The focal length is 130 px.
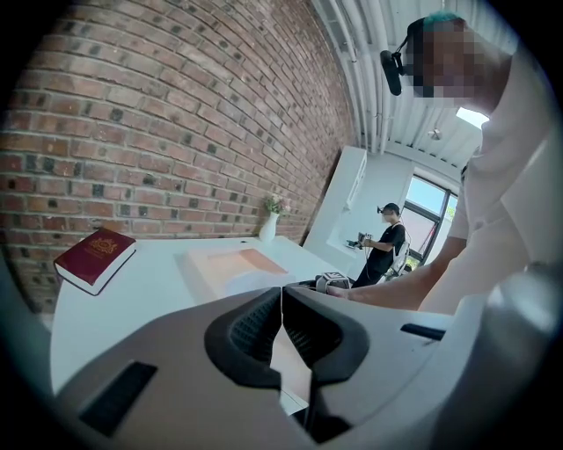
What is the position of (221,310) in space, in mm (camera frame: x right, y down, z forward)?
(-37, 53, 68)

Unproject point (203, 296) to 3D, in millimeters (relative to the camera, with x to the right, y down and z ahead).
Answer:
(-228, 209, 322)

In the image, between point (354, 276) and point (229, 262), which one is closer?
point (229, 262)

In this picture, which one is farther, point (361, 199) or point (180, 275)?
point (361, 199)

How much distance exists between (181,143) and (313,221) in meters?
1.739

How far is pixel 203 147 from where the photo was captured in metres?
0.450

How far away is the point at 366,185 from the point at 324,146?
1.833 m

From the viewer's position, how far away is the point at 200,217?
1.884 feet

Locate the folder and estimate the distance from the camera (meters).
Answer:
[230, 264], 0.522 meters

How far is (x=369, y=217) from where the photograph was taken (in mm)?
2444

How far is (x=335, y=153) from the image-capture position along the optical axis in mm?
1503

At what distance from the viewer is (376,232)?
2374 mm

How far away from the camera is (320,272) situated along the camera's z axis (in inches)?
30.81

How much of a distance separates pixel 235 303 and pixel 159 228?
0.599 m

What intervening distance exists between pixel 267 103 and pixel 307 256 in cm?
101.3

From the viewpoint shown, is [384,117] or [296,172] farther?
[384,117]

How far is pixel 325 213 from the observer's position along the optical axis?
1600 mm

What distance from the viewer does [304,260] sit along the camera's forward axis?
2.891 ft
